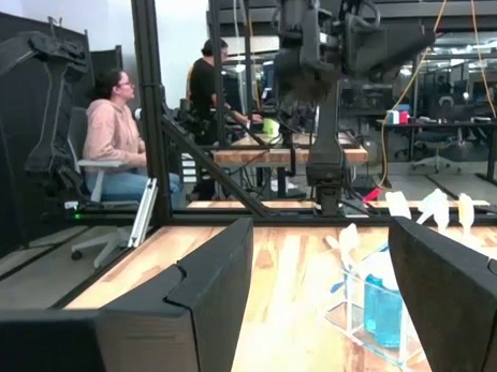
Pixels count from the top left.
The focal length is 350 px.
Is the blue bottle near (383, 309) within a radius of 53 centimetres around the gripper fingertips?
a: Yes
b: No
a: Yes

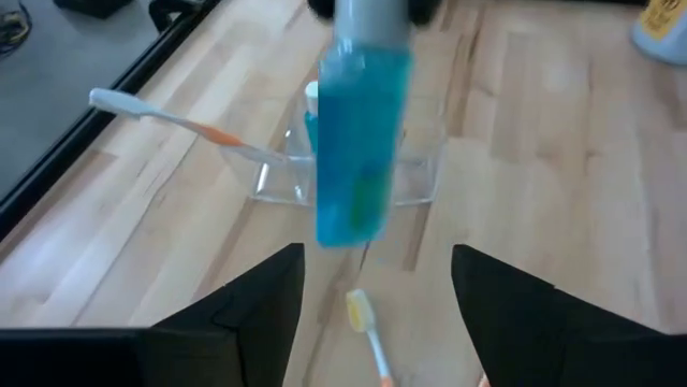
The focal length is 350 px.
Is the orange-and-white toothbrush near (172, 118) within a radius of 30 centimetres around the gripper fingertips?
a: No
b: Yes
b: Yes

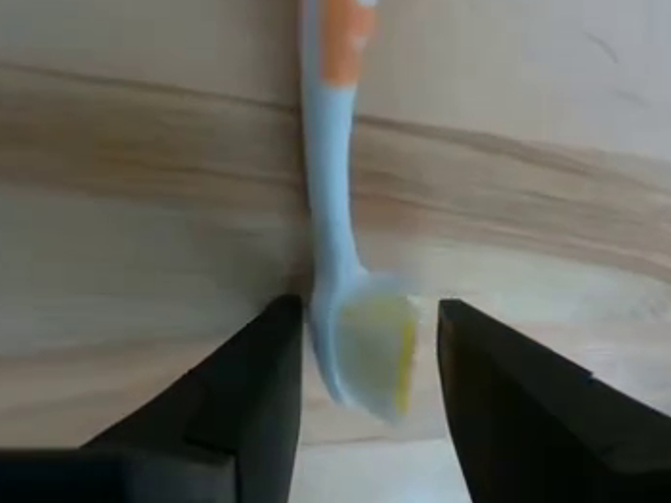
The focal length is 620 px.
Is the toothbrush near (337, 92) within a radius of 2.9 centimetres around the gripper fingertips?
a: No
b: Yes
a: No

